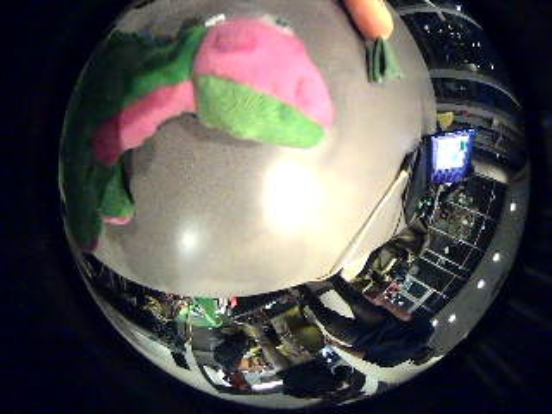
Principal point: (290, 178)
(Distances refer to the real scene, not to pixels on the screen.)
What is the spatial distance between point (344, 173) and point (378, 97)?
5.24 inches

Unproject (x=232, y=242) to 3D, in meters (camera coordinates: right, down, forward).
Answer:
(-0.055, 0.063, 0.101)

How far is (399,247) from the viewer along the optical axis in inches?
41.59

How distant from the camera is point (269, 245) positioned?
12.1 centimetres

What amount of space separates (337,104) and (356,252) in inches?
10.98

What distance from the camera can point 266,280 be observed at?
0.431 ft

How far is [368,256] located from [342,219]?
1.64 m

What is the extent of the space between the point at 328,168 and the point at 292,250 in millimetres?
104

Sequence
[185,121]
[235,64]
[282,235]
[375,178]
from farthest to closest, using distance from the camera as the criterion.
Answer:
[375,178]
[282,235]
[185,121]
[235,64]

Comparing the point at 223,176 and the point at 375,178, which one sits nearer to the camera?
the point at 223,176

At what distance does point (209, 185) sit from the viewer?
0.08m

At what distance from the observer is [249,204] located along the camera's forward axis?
10.2cm

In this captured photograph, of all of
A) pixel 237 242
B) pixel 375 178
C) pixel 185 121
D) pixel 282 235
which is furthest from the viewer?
pixel 375 178

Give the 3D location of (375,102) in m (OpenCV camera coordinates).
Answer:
(0.118, -0.101, 0.150)

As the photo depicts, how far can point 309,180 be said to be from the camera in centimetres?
12.5

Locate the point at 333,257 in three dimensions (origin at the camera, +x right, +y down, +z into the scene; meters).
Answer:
(0.070, 0.144, 0.188)

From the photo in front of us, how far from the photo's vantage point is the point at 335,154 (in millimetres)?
133

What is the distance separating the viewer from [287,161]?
109 mm

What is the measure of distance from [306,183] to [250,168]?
5.4cm

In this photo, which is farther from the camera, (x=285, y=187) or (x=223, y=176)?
(x=285, y=187)

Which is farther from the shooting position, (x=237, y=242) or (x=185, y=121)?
(x=237, y=242)

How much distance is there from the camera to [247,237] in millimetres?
107

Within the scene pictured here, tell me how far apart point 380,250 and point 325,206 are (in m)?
2.79
